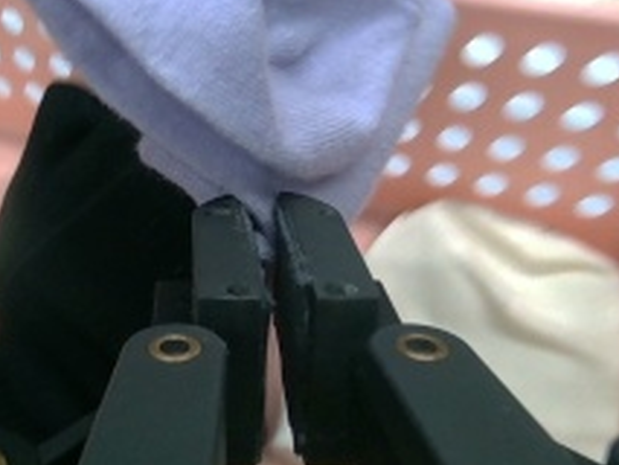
From where the picture was taken, point (x=451, y=274) is about 19.5cm away.
The straight-line distance between point (x=42, y=199) and point (x=399, y=408) is 14.6cm.
Measured from the camera, the farther of point (x=399, y=408) and point (x=42, y=199) is point (x=42, y=199).
The camera is separated from point (x=364, y=356) by 7.5cm.
The vector from point (x=364, y=356) to point (x=297, y=24) has a length of 7.0cm.
